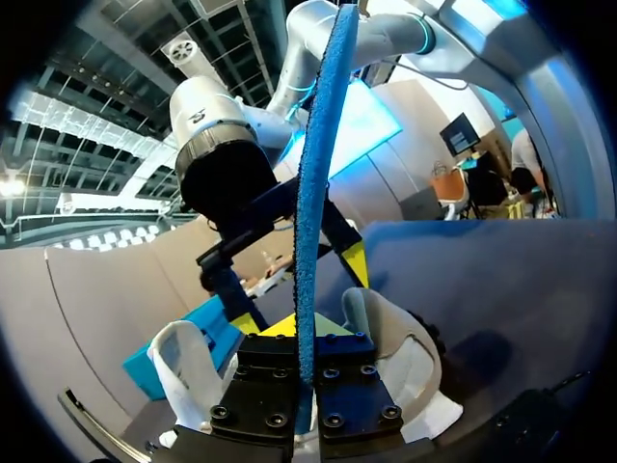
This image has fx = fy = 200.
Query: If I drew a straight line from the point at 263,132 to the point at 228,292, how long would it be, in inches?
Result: Around 9.5 inches.
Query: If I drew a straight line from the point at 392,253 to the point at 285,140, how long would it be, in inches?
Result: Around 13.6 inches.
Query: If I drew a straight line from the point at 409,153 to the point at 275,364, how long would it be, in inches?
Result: Around 91.5 inches.
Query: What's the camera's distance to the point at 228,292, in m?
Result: 0.157 metres or so.
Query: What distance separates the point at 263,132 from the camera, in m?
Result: 0.280 metres.
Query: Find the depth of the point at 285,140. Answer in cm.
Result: That's 31.9 centimetres.
